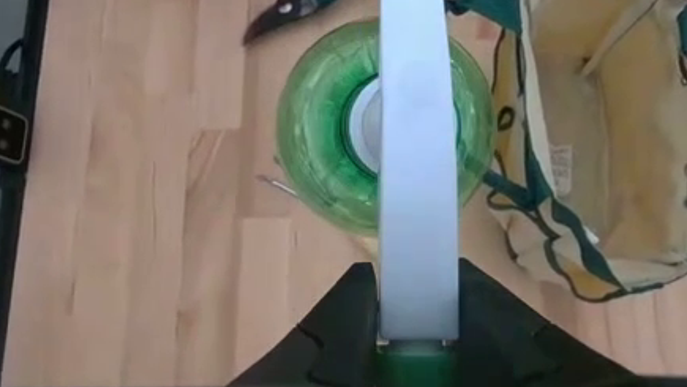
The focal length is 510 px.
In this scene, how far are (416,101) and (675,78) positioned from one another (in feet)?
0.972

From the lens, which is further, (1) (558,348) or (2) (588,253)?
(2) (588,253)

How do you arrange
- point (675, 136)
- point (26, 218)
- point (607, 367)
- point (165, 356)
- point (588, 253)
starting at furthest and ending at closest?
point (26, 218) → point (165, 356) → point (675, 136) → point (588, 253) → point (607, 367)

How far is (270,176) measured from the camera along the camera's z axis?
0.444 m

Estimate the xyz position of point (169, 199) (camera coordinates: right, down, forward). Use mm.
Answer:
(-151, 6, 449)

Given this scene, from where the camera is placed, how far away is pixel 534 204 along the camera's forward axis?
11.40 inches

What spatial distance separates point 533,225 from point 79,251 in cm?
37.3

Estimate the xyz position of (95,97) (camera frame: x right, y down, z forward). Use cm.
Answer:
(-22.8, -8.9, 47.4)

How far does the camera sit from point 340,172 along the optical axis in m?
0.169

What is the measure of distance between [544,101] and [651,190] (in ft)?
0.386

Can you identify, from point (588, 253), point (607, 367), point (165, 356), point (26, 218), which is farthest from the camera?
point (26, 218)

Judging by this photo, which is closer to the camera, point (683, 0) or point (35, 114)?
point (683, 0)

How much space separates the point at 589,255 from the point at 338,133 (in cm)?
17.8

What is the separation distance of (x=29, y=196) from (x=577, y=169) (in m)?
0.475

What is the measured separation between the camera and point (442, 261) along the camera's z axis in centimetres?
9.2

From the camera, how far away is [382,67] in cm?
10.4

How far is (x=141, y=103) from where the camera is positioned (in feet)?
1.538

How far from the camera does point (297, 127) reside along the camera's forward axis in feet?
0.608

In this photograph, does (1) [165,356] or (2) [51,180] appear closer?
(1) [165,356]

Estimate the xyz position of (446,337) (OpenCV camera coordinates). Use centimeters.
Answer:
(1.8, 2.5, 8.8)

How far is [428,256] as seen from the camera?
0.303ft

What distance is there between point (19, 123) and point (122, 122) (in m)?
0.086

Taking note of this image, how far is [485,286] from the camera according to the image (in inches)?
3.51
